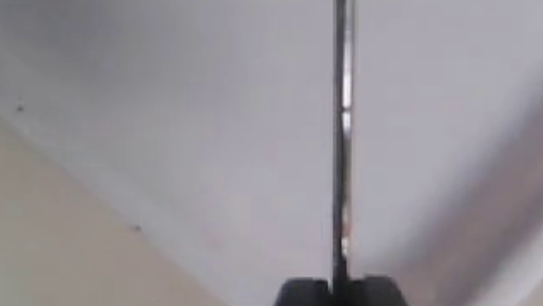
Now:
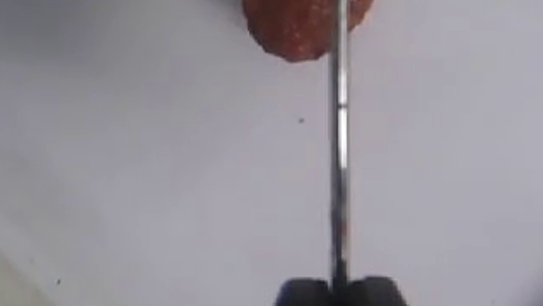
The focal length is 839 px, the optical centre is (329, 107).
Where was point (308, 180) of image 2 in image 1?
out of view
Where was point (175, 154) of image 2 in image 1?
out of view
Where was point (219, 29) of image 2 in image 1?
out of view
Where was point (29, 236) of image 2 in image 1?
out of view
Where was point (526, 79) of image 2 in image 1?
out of view
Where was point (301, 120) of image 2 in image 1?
out of view
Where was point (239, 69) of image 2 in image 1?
out of view
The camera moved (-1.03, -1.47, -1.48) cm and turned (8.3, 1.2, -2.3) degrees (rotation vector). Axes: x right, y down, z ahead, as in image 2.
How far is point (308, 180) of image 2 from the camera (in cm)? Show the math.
Same point in image 1: out of view, so can't triangulate
Depth ~ 17.3 cm
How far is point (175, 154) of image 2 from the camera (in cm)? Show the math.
Same point in image 1: out of view, so can't triangulate
Depth ~ 17.8 cm
